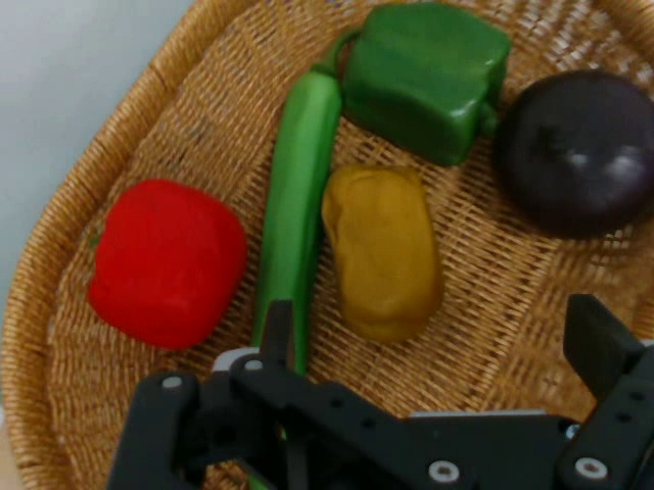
* **viewer distance to the glossy red pepper located at 164,260:** 10.7 inches.
* **width of the glossy red pepper located at 164,260 in scene:** 2.5 inches.
* **straight-line distance the glossy red pepper located at 164,260 to the blocky green pepper located at 429,77:** 6.1 inches.
